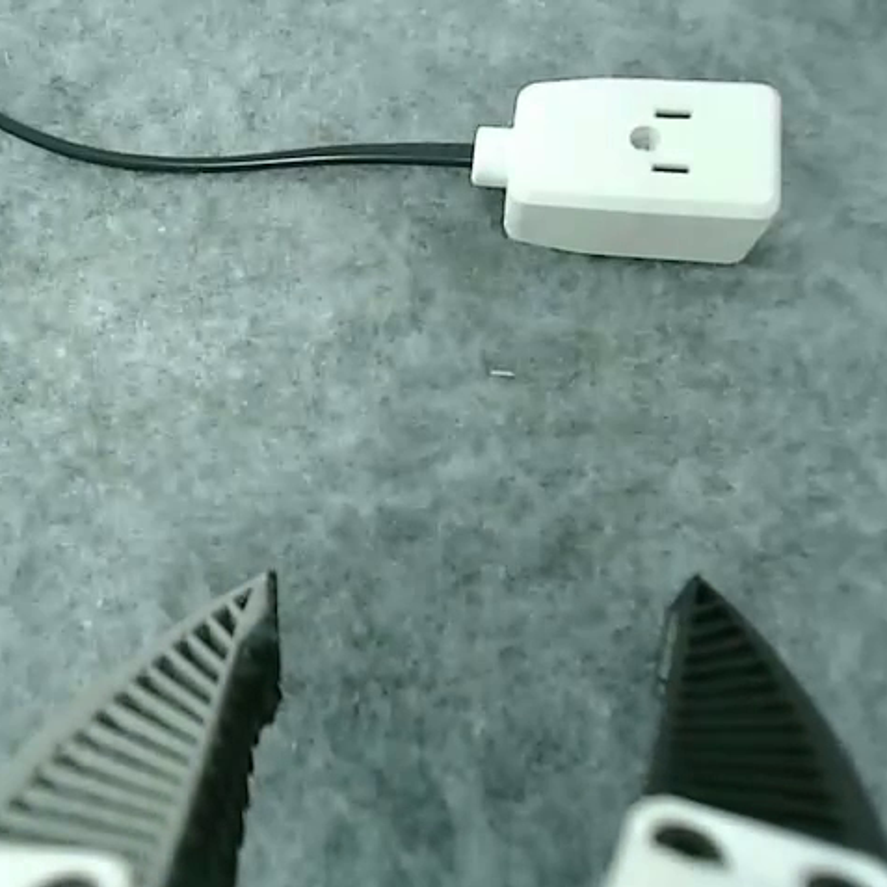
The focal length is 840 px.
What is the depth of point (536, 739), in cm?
14.6
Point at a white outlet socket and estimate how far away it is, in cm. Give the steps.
Location: (642, 168)
Endpoints: (473, 163), (780, 174)
Apparent span = sqrt((780 - 473)^2 + (174 - 163)^2) = 307 px
Real span ≈ 5.6 cm
Depth = focal length * real span / apparent span = 840 * 5.6 / 307 = 15.3 cm
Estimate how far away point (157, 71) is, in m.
0.185
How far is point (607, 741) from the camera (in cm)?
14.6
